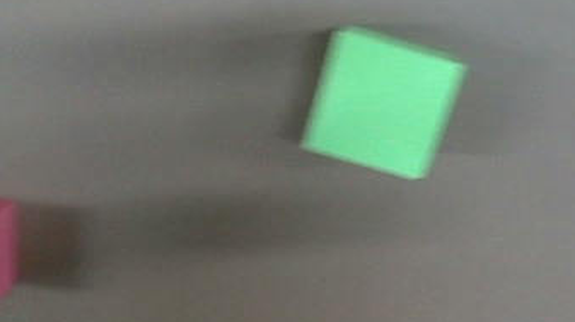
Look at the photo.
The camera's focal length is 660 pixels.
* **the green block measured width:** 6.5 cm
* **the green block depth:** 32.6 cm
